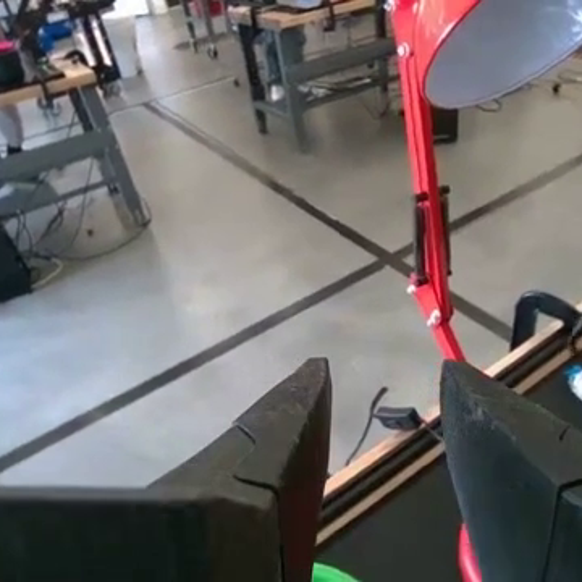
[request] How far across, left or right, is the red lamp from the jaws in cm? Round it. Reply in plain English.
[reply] I'd say 6 centimetres to the right.
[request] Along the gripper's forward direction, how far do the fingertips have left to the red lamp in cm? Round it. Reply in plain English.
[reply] Roughly 22 centimetres ahead of the tips.
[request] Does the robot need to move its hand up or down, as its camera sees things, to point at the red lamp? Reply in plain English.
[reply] Move the hand up.
